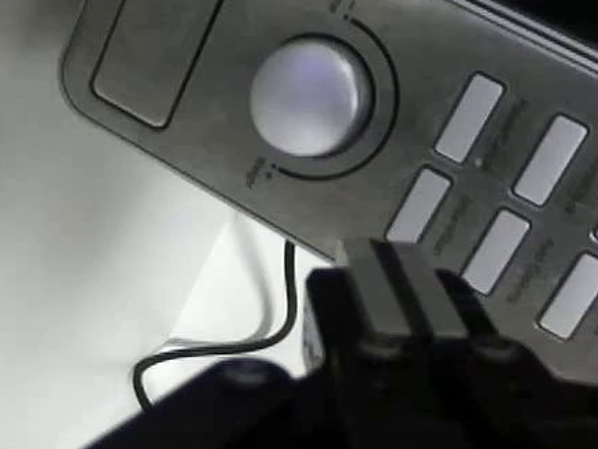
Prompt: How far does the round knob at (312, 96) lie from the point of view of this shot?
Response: It's about 0.255 m away.

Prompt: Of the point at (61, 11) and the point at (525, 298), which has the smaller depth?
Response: The point at (525, 298), it seems.

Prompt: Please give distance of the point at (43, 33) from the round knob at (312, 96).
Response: Estimated: 0.105 m.

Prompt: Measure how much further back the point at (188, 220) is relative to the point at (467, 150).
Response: It's 0.363 m deeper.

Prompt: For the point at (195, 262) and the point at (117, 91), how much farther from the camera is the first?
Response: Approximately 0.409 m.

